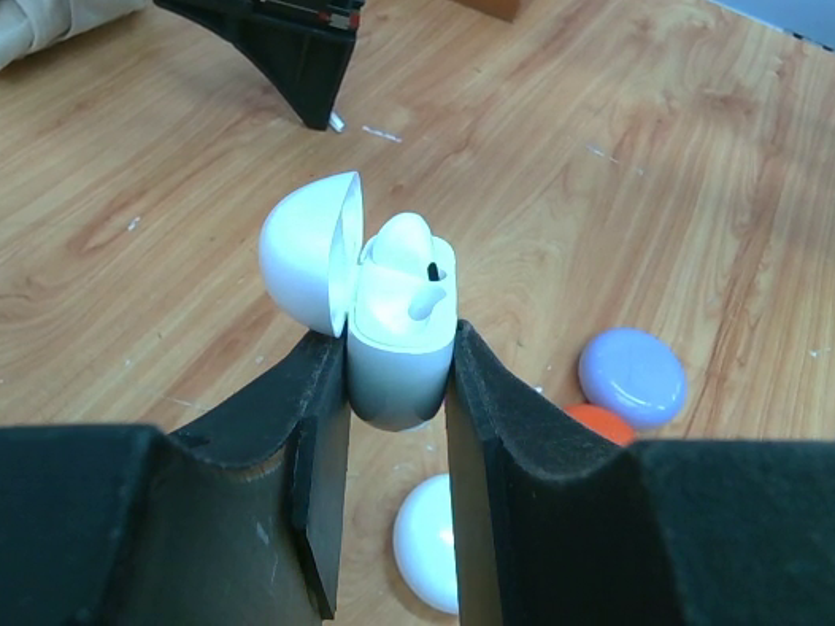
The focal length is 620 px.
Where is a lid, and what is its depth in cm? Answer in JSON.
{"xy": [313, 232], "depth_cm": 11.1}
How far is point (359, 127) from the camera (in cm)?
39.1
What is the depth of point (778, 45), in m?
0.55
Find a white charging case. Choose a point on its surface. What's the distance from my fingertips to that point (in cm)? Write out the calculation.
Where the fingertips would meet: pixel (398, 327), depth ≈ 14.9 cm
White charging case: pixel (372, 291), depth ≈ 11.7 cm
Ahead = object depth - fingertip depth = 11.7 - 14.9 = -3.2 cm
Right of the fingertips ≈ -0.5 cm
Down from the fingertips ≈ -1.1 cm
Straight-line distance = √(ahead² + right² + down²) = √((-3.2)² + (-0.5)² + (-1.1)²) = 3.4 cm
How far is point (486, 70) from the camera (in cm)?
45.2
